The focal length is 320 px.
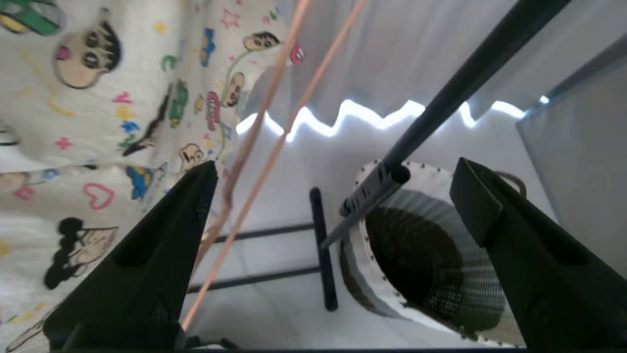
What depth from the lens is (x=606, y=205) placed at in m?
1.082

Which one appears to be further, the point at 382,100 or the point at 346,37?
the point at 382,100

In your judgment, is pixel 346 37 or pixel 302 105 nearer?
pixel 346 37

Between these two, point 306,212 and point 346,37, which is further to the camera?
point 306,212

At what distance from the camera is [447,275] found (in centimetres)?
101.2

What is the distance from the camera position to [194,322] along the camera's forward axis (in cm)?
97.6

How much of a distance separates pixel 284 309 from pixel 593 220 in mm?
1138

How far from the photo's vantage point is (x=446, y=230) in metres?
0.961

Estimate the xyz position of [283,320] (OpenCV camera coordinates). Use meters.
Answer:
(-0.087, 0.461, 1.005)

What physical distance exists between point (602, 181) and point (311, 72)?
1.080 metres

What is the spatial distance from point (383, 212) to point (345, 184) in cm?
20.8

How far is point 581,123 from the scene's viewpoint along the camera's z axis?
3.752 ft

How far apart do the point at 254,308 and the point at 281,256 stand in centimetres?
18.3

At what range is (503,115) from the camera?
4.432 feet

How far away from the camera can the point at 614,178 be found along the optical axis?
41.52 inches

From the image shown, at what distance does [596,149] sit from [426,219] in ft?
2.300

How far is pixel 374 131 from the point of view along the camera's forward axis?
1.222 m

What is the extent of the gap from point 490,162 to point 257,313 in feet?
3.516

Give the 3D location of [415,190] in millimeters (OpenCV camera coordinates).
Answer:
(277, 41, 837)

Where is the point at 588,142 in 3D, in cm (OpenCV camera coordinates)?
(99.8, -11.7, 112.6)

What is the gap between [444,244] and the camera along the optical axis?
996 millimetres
